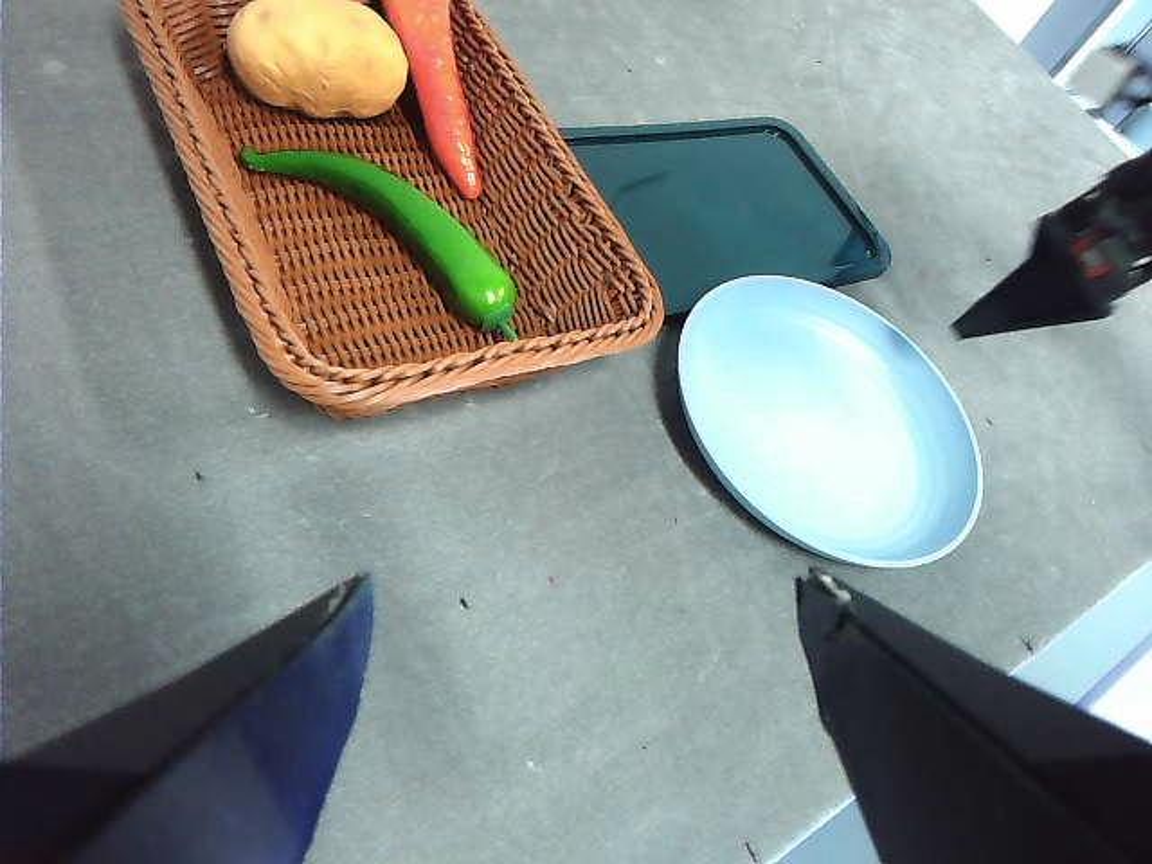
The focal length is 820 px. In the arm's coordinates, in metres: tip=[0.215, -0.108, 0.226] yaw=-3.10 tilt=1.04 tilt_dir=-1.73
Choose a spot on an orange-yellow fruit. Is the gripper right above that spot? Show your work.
Orange-yellow fruit: pixel (317, 56)
Going straight down, the gripper lands at: (403, 853)
Gap right in the picture ≈ -0.102 m
Gap up in the picture ≈ 0.356 m
Picture right, in the arm's axes = (cos(yaw), sin(yaw)) = (cos(-3.10), sin(-3.10)) = (-0.999, -0.042)
Picture up, in the arm's axes = (-sin(yaw), cos(yaw)) = (0.042, -0.999)
Move = gap right × picture right + gap up × picture up = -0.102 × (-0.999, -0.042) + 0.356 × (0.042, -0.999) = (0.117, -0.351) m
Target = tip + move = (0.215, -0.108) + (0.117, -0.351) = (0.332, -0.459) m
Distance to move = √(0.117² + (-0.351)²) = 0.370 m
Lined up (within 0.02 m)? 0.370 ≥ 0.02, so no
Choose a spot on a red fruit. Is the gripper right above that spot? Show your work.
Red fruit: pixel (441, 92)
Going straight down, the gripper lands at: (403, 853)
Gap right in the picture ≈ -0.037 m, ignoring height (the point only appears right of the landing spot because of the viewpoint)
Gap up in the picture ≈ 0.375 m
Picture right, in the arm's axes = (cos(yaw), sin(yaw)) = (cos(-3.10), sin(-3.10)) = (-0.999, -0.042)
Picture up, in the arm's axes = (-sin(yaw), cos(yaw)) = (0.042, -0.999)
Move = gap right × picture right + gap up × picture up = -0.037 × (-0.999, -0.042) + 0.375 × (0.042, -0.999) = (0.053, -0.373) m
Target = tip + move = (0.215, -0.108) + (0.053, -0.373) = (0.268, -0.481) m
Distance to move = √(0.053² + (-0.373)²) = 0.377 m
Lined up (within 0.02 m)? 0.377 ≥ 0.02, so no
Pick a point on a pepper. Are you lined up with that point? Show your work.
Pepper: pixel (387, 216)
Going straight down, the gripper lands at: (403, 853)
Gap right in the picture ≈ -0.053 m
Gap up in the picture ≈ 0.288 m
Picture right, in the arm's axes = (cos(yaw), sin(yaw)) = (cos(-3.10), sin(-3.10)) = (-0.999, -0.042)
Picture up, in the arm's axes = (-sin(yaw), cos(yaw)) = (0.042, -0.999)
Move = gap right × picture right + gap up × picture up = -0.053 × (-0.999, -0.042) + 0.288 × (0.042, -0.999) = (0.065, -0.285) m
Target = tip + move = (0.215, -0.108) + (0.065, -0.285) = (0.280, -0.393) m
Distance to move = √(0.065² + (-0.285)²) = 0.292 m
Lined up (within 0.02 m)? 0.292 ≥ 0.02, so no
